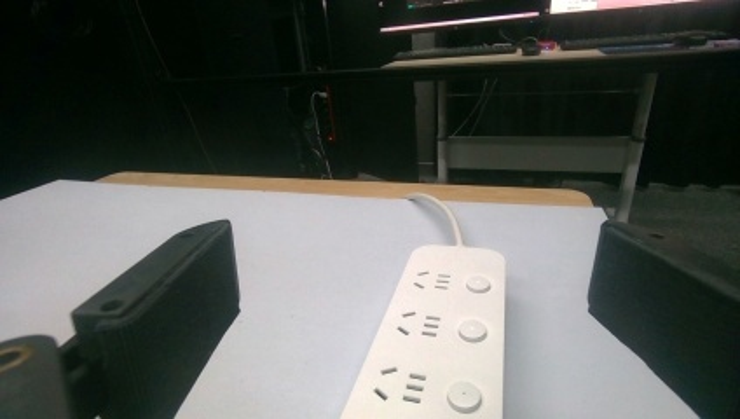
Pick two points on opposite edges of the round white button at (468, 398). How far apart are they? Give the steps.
Physical size ~ 1.4 cm
Opposite edges: (447, 398), (480, 398)
Size in pixels = 480 - 447 = 33 px
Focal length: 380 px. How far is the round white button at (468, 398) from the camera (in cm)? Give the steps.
Distance = focal length * physical size / size in pixels = 380 * 1.4 / 33 = 16.1 cm
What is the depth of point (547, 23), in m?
1.467
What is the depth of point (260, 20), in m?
1.540
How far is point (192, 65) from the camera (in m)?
1.525
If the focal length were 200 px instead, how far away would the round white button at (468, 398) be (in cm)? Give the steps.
Distance = focal length * physical size / size in pixels = 200 * 1.4 / 33 = 8.5 cm
